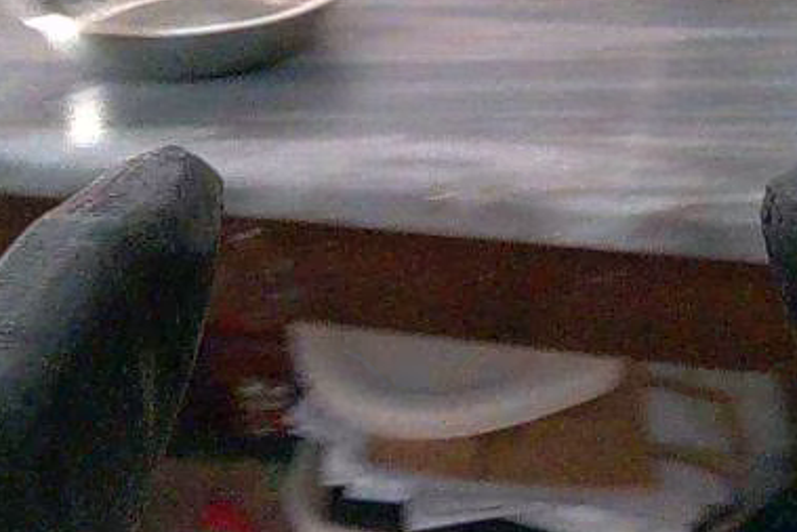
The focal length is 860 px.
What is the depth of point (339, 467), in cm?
75.0
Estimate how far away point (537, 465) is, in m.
0.72
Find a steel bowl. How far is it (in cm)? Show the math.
Position in the image: (192, 3)
Edges: (17, 6), (329, 6)
Size in the image = 329 − 17 = 312 px
Real size ≈ 13.6 cm
Distance from the camera = focal length × real size ÷ size in the image = 860 × 13.6 ÷ 312 = 37.5 cm
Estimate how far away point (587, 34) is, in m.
0.37
